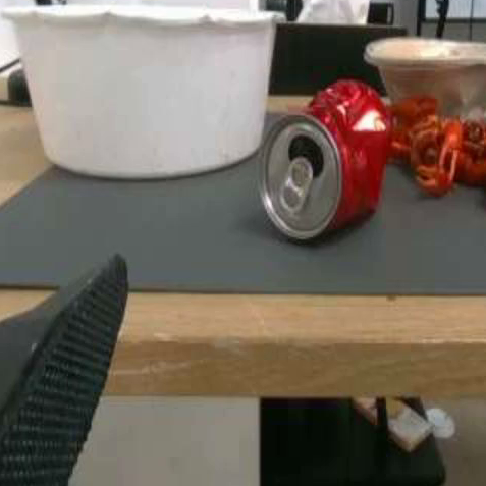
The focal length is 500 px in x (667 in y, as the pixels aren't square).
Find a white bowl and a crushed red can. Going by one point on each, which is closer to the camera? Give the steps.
White bowl: pixel (144, 91), depth ≈ 34.2 cm
Crushed red can: pixel (324, 155), depth ≈ 27.0 cm
Depths: 27.0 < 34.2
Answer: crushed red can
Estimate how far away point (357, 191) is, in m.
0.282
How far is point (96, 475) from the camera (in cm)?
105.0
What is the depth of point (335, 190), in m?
0.268
